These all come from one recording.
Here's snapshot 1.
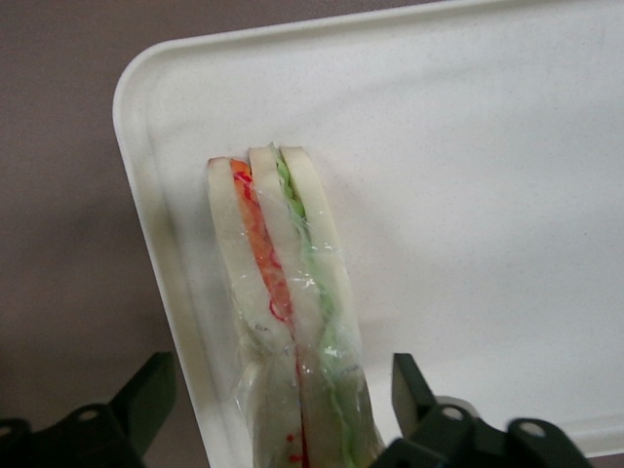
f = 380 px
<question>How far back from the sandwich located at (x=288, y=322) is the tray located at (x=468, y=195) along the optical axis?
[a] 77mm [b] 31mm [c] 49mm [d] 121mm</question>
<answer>[c] 49mm</answer>
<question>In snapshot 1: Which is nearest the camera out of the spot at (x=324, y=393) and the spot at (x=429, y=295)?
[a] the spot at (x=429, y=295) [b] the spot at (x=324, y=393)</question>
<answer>[b] the spot at (x=324, y=393)</answer>
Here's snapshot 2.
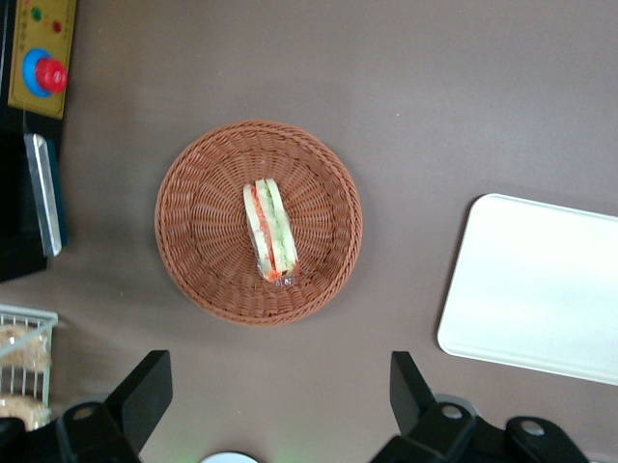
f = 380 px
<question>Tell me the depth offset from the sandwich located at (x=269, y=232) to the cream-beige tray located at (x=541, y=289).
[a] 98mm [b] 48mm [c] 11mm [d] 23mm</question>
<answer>[a] 98mm</answer>
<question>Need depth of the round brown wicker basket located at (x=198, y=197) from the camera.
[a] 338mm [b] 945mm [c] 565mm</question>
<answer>[c] 565mm</answer>
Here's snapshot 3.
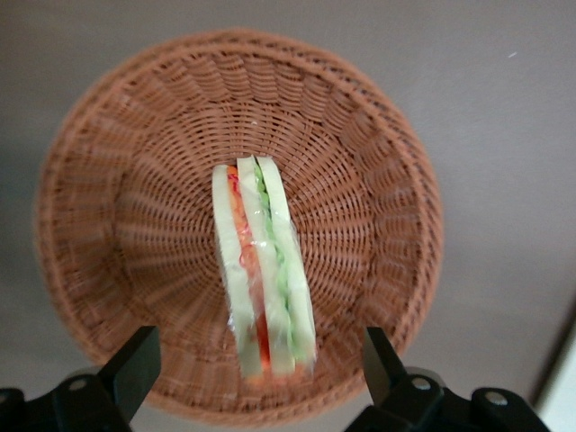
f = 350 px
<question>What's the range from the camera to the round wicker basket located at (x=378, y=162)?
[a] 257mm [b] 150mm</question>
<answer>[a] 257mm</answer>
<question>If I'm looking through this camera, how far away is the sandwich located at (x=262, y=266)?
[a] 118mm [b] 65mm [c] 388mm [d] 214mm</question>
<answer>[d] 214mm</answer>
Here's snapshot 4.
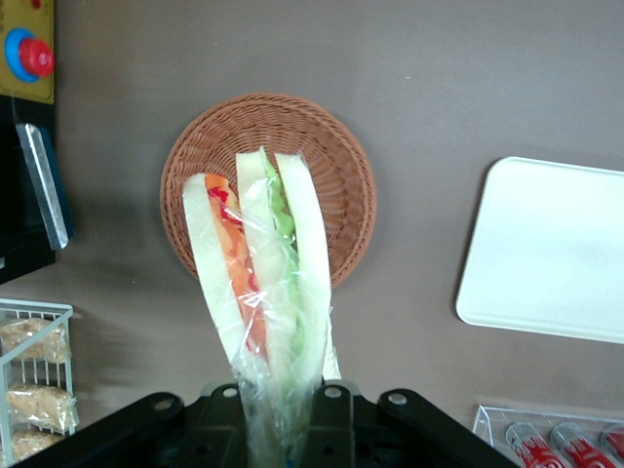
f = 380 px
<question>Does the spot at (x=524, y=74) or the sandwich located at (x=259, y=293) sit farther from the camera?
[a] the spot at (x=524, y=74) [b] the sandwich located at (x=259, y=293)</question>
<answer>[a] the spot at (x=524, y=74)</answer>
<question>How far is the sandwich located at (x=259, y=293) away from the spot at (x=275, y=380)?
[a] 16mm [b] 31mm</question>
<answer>[b] 31mm</answer>
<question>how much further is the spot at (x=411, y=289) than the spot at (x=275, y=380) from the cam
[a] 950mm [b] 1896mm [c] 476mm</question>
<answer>[c] 476mm</answer>
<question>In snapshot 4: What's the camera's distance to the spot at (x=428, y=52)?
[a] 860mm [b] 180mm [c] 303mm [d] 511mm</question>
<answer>[d] 511mm</answer>
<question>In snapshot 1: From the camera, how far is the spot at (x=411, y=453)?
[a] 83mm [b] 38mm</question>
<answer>[a] 83mm</answer>
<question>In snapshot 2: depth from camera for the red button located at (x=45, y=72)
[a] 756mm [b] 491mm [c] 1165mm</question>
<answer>[b] 491mm</answer>
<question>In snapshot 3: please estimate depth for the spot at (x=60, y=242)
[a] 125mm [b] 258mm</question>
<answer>[b] 258mm</answer>
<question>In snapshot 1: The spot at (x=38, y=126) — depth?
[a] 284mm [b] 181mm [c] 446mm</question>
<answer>[b] 181mm</answer>
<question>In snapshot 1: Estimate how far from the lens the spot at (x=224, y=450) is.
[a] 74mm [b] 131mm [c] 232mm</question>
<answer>[c] 232mm</answer>
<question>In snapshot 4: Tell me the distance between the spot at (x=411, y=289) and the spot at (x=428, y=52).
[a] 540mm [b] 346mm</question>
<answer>[b] 346mm</answer>
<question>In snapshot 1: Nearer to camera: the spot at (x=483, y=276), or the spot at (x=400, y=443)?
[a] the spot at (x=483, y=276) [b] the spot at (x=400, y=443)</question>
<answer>[b] the spot at (x=400, y=443)</answer>
